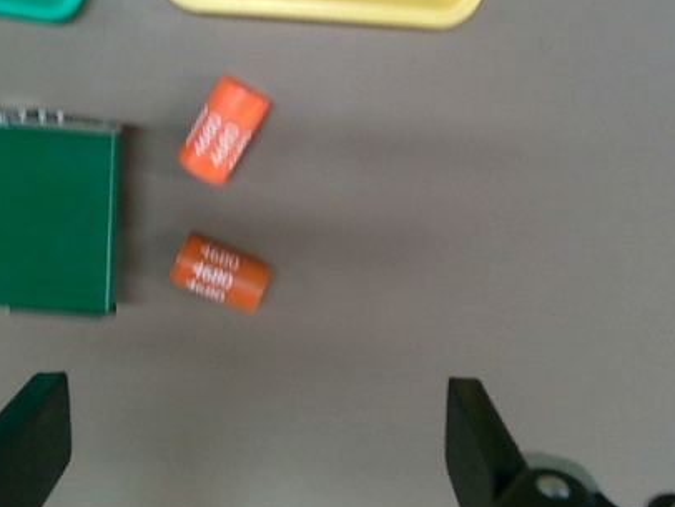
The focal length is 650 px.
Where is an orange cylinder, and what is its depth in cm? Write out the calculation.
Position in the image: (226, 276)
Endpoints: (179, 256), (263, 291)
Size in pixels = √((263 − 179)² + (291 − 256)²) = 91 px
True size ≈ 7.9 cm
Depth = focal length × true size ÷ size in pixels = 650 × 7.9 ÷ 91 = 56.4 cm
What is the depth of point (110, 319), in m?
0.597
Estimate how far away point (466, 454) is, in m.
0.131
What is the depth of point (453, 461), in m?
0.142
